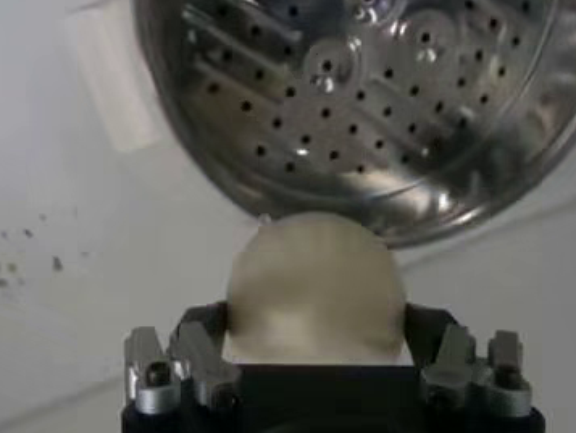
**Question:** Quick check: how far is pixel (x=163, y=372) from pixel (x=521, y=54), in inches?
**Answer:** Looks like 14 in.

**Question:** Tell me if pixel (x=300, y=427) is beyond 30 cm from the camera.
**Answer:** No.

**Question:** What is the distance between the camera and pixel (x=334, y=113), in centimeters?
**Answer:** That's 38 cm.

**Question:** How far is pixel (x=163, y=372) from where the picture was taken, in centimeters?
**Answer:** Approximately 16 cm.

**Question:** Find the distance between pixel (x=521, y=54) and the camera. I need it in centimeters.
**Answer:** I'd estimate 39 cm.

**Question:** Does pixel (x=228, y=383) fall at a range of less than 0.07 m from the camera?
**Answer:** No.

